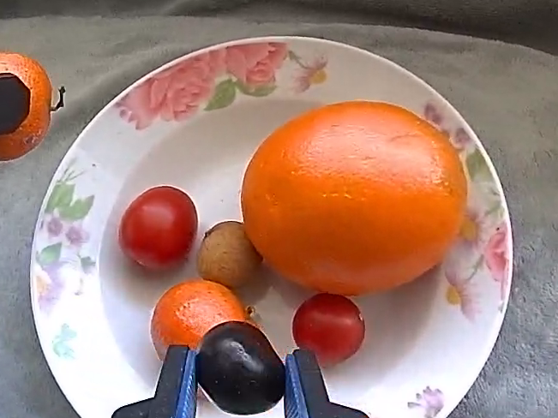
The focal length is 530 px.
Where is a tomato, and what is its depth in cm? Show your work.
Pixel: (156, 232)
Edges: (147, 268), (168, 187)
Span in the image = √((168 - 147)² + (268 - 187)²) = 84 px
Physical span ≈ 3.2 cm
Depth = focal length × physical span / span in the image = 530 × 3.2 / 84 = 20.2 cm
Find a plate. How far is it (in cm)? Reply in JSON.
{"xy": [189, 128], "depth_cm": 22.4}
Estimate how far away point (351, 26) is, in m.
0.246
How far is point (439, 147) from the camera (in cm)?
15.1
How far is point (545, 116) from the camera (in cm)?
20.8
